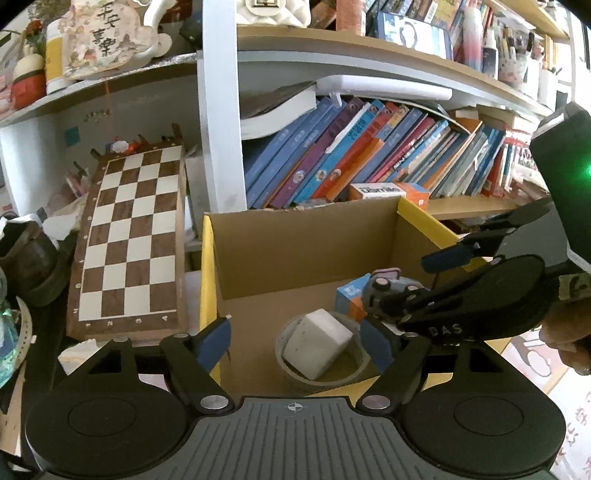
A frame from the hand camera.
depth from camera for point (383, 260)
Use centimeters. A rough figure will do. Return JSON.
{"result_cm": 37}
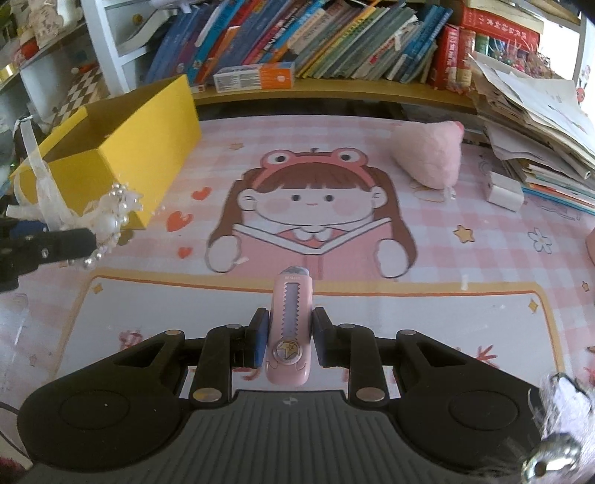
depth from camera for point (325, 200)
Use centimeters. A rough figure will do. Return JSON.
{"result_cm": 30}
